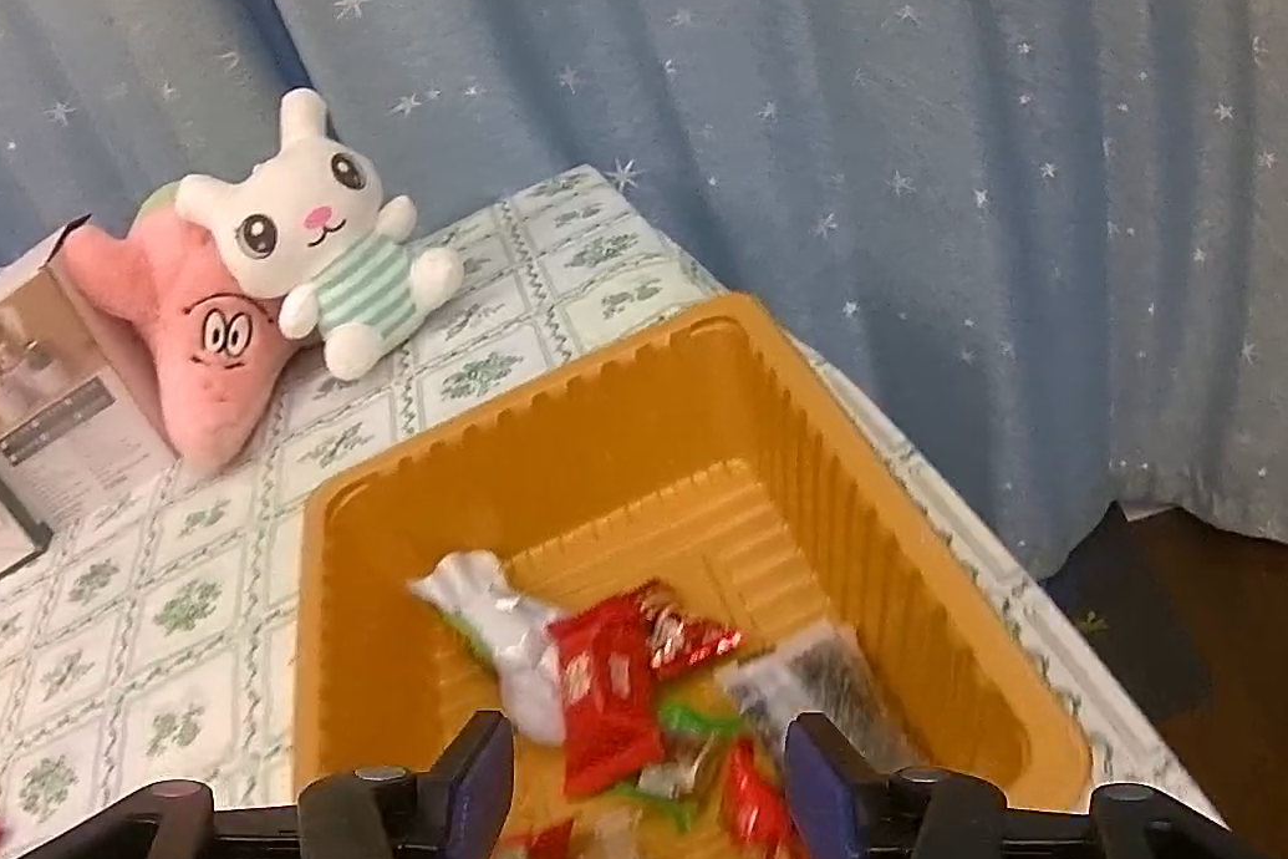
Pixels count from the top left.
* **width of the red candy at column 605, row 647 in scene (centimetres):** 3.1
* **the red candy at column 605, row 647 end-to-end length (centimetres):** 6.2
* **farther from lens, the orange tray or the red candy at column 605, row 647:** orange tray
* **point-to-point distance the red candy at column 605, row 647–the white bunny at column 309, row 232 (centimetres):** 38.1
